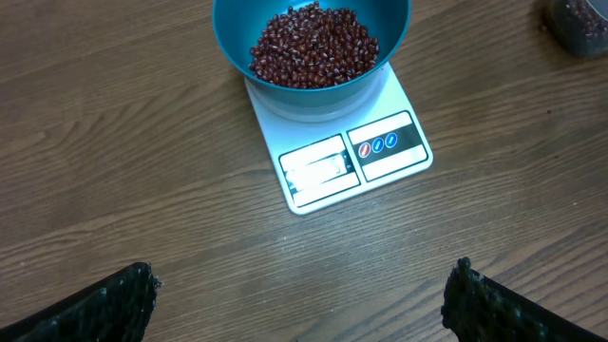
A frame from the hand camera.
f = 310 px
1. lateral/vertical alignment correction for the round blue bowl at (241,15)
left by 6.1 cm, then up by 7.7 cm
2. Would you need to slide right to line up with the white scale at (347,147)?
yes
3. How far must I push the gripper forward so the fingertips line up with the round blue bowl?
26.1 cm
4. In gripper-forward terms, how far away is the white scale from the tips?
21.8 cm
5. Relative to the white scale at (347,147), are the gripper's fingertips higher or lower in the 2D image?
lower
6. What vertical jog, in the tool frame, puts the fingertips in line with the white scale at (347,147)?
down by 4.2 cm
